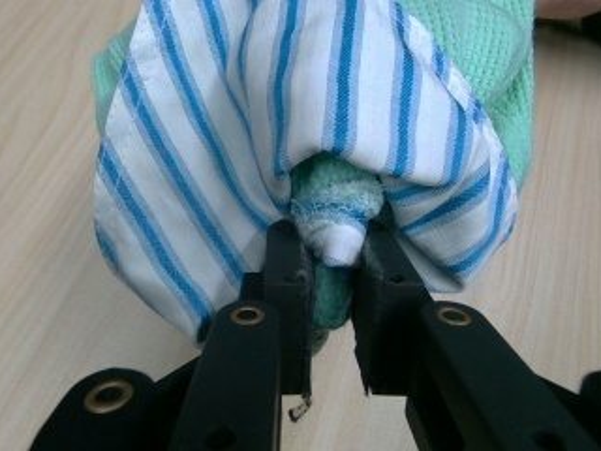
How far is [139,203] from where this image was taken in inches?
3.79

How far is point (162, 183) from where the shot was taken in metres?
0.097

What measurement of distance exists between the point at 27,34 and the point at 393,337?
1.013ft

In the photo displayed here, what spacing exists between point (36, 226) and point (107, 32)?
0.465ft

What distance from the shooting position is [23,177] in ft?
0.744

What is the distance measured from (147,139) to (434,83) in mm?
65

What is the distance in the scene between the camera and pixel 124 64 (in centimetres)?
9.4

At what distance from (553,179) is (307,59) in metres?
0.254

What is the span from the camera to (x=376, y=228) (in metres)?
0.098

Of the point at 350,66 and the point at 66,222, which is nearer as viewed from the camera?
the point at 350,66

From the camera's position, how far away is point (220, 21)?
9.3cm

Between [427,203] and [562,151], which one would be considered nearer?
[427,203]

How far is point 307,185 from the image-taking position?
0.092 metres

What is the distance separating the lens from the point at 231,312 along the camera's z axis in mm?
73

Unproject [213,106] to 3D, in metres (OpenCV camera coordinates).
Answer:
(-0.021, -0.028, 0.096)

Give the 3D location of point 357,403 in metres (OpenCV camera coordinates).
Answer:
(0.029, 0.090, 0.207)

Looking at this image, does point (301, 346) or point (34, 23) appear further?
point (34, 23)

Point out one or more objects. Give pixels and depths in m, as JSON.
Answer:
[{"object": "mint-green knitted cloth", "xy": [472, 57], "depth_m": 0.093}, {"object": "blue-and-white striped cloth", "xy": [286, 121], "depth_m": 0.083}]
